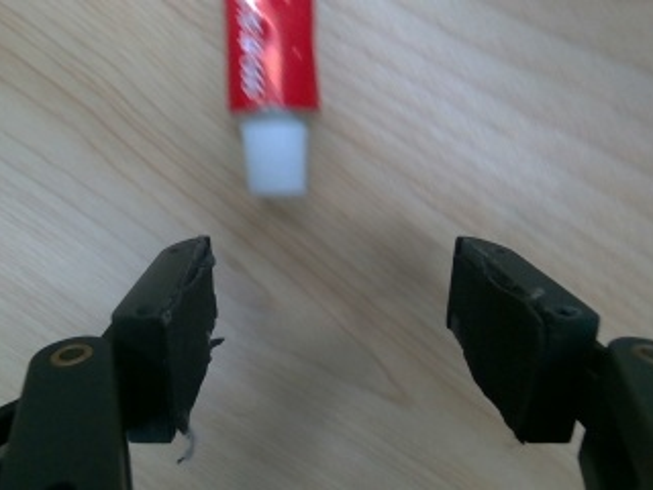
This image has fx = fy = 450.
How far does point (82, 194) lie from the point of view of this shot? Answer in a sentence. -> The depth is 11.2cm.
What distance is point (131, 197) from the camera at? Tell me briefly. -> Close to 11.3cm.
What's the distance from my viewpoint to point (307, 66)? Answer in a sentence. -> Point (307, 66) sits about 9.7cm away.
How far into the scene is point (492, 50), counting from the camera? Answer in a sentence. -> It's 11.1cm away.
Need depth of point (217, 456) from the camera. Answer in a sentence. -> It's about 13.1cm away.
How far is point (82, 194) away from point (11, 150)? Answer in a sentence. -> It's about 2.1cm.
